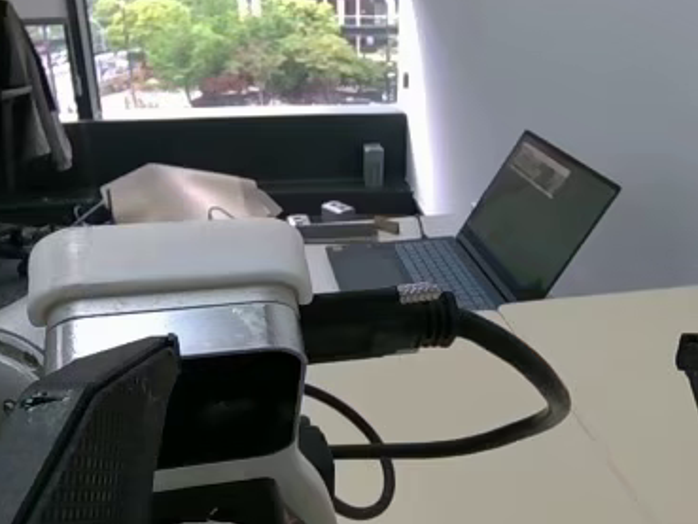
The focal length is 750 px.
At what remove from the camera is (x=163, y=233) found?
12.5 centimetres

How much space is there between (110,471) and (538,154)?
105.0cm

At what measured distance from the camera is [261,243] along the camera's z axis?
12.7cm

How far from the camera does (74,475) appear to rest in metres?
0.069

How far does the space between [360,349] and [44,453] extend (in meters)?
0.078

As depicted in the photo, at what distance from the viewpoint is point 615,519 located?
18.03 inches

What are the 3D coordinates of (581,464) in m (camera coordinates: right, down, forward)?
(0.159, 0.140, 0.505)

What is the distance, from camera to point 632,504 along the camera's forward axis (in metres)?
0.470

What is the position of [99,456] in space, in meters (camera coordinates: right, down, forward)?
(-0.025, 0.020, 0.074)

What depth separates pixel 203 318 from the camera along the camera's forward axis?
0.118 m

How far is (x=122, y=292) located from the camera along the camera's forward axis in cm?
11.9

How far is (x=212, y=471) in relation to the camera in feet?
0.457

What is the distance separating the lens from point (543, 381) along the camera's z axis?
164 millimetres

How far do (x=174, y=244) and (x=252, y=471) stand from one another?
1.88 inches

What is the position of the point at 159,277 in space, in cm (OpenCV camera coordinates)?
(-3.0, 0.3, 12.0)
